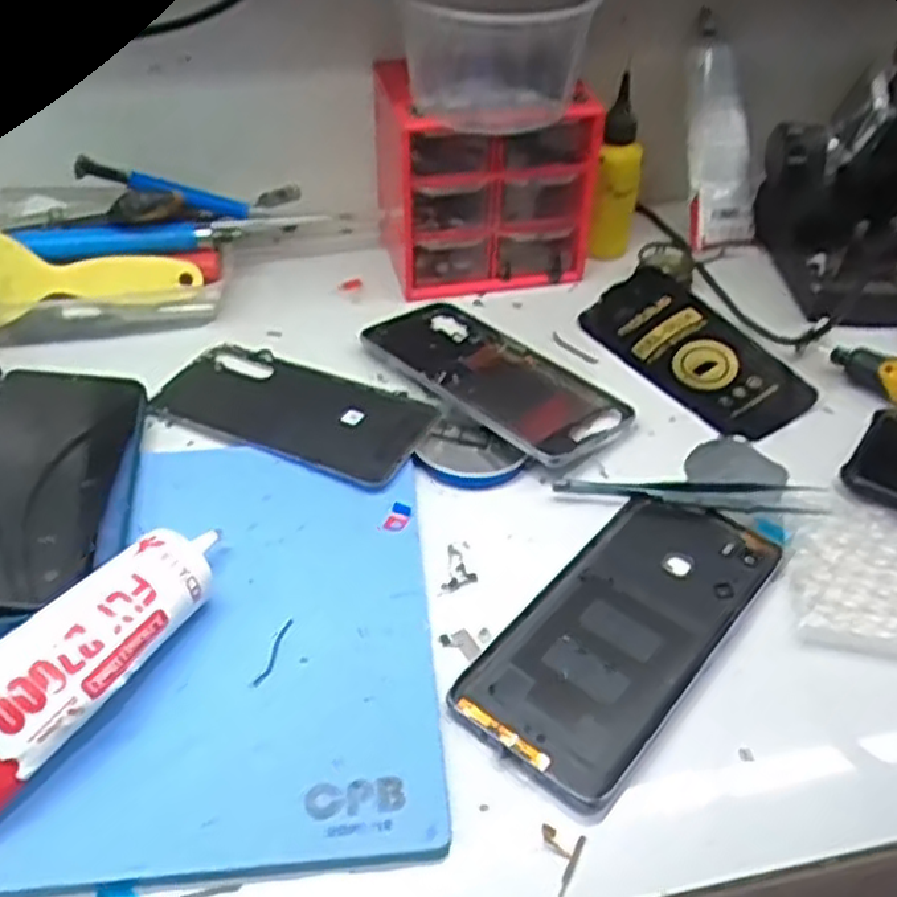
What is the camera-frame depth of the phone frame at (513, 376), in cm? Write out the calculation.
Opposite edges: (390, 318), (602, 445)
Real size across the view ≈ 14.5 cm
Size in pixels = sqrt((602 - 390)^2 + (445 - 318)^2) = 247 px
Focal length ≈ 900 px
Distance = focal length * real size / size in pixels = 900 * 14.5 / 247 = 52.8 cm
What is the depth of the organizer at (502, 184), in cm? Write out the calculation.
Opposite edges: (404, 60), (404, 296)
Real size across the view ≈ 15.7 cm
Size in pixels = 296 - 60 = 236 px
Distance = focal length * real size / size in pixels = 900 * 15.7 / 236 = 59.9 cm
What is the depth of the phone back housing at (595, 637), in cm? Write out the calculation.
Opposite edges: (717, 513), (529, 776)
Real size across the view ≈ 14.5 cm
Size in pixels = sqrt((717 - 529)^2 + (776 - 513)^2) = 323 px
Distance = focal length * real size / size in pixels = 900 * 14.5 / 323 = 40.4 cm
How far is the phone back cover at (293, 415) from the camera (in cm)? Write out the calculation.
Opposite edges: (175, 374), (413, 452)
Real size across the view ≈ 14.0 cm
Size in pixels = sqrt((413 - 175)^2 + (452 - 374)^2) = 250 px
Distance = focal length * real size / size in pixels = 900 * 14.0 / 250 = 50.4 cm
